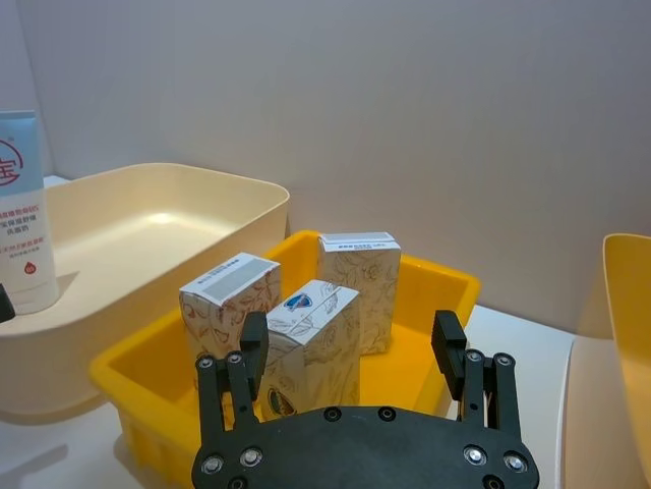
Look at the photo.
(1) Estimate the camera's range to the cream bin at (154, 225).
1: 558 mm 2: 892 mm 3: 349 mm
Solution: 1
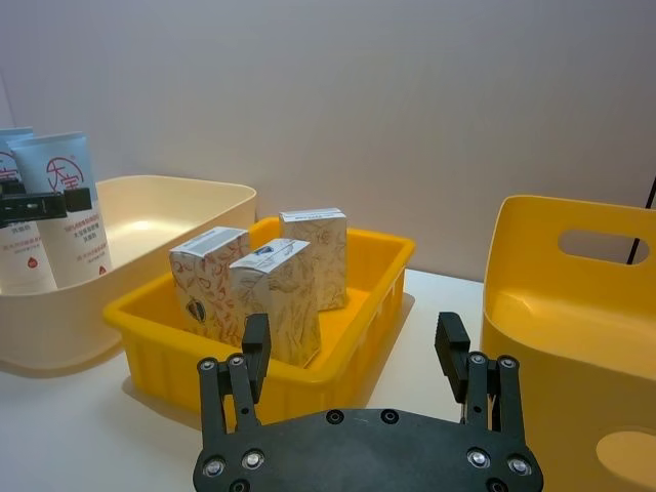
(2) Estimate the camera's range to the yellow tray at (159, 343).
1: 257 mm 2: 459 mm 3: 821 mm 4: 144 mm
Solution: 1
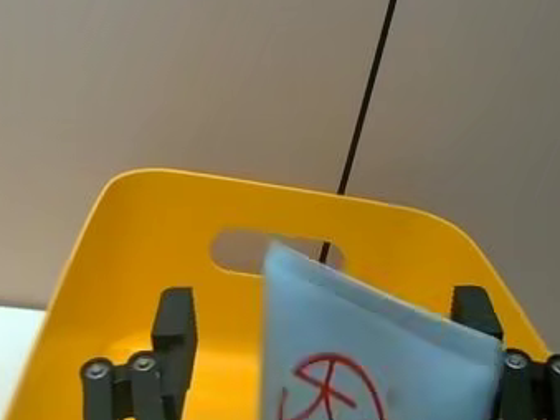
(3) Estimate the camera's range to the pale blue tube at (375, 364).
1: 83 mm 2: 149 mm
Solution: 2
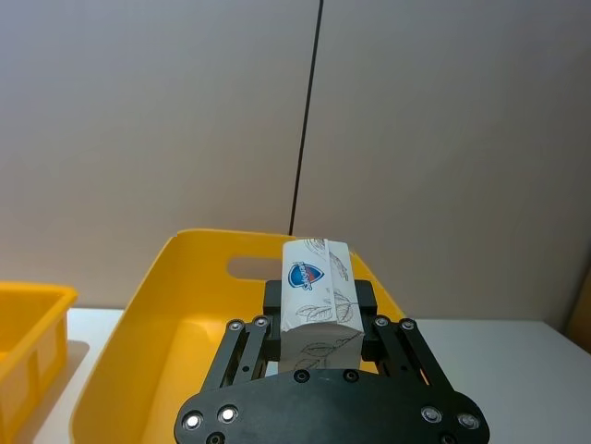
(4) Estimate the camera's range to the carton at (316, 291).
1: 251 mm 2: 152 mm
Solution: 2
